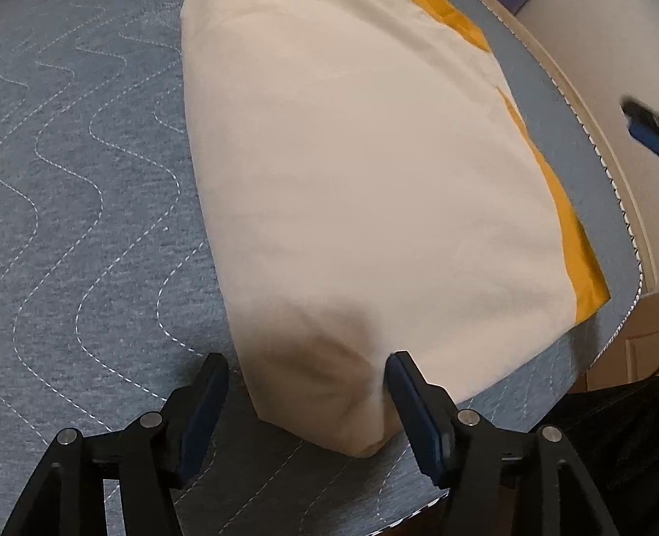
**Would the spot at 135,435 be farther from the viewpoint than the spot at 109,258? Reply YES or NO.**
NO

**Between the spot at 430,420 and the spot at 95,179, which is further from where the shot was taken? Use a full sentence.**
When the spot at 95,179 and the spot at 430,420 are compared by camera distance, the farther is the spot at 95,179.

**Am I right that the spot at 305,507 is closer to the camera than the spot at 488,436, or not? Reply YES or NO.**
NO

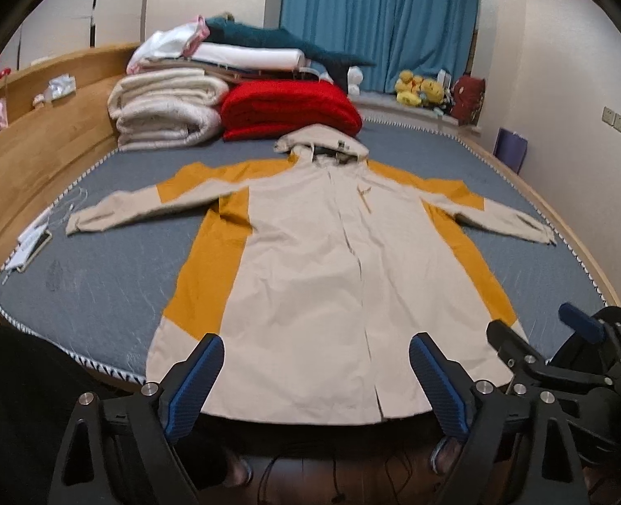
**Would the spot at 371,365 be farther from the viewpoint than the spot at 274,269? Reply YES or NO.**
NO

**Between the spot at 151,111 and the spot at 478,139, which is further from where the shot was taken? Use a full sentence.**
When the spot at 478,139 and the spot at 151,111 are compared by camera distance, the farther is the spot at 478,139.

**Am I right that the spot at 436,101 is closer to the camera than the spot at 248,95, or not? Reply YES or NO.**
NO

